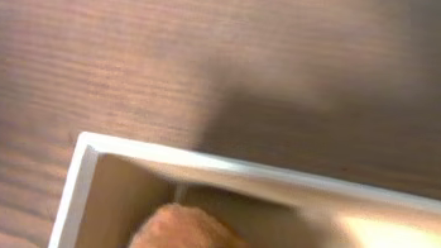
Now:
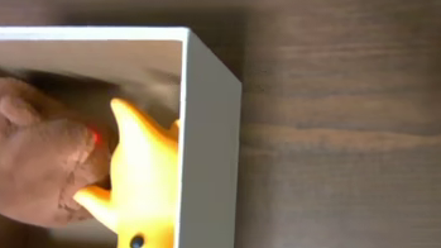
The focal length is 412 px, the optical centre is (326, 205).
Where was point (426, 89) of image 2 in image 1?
out of view
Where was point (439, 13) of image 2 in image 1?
out of view
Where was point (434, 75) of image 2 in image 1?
out of view
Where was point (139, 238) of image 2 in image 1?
out of view
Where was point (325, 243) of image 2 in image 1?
out of view
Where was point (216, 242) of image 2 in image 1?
out of view
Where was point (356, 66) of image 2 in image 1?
out of view
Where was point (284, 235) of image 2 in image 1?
out of view
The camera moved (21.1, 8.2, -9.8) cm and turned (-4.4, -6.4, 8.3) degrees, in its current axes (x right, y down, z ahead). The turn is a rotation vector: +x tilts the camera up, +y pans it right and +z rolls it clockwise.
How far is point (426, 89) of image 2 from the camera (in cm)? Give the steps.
Same point in image 1: out of view, so can't triangulate
Depth ≈ 32.0 cm
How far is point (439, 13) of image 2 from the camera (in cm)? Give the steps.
Same point in image 1: out of view, so can't triangulate
Depth ≈ 32.0 cm
